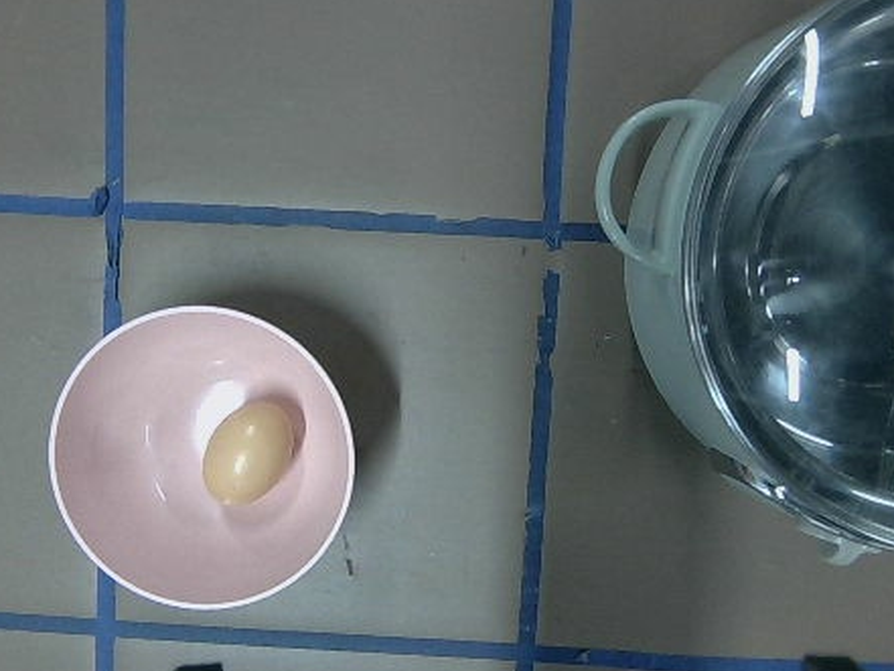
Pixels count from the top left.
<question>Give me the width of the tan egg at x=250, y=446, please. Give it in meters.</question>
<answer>0.06</answer>
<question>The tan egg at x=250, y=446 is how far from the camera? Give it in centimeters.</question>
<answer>49</answer>
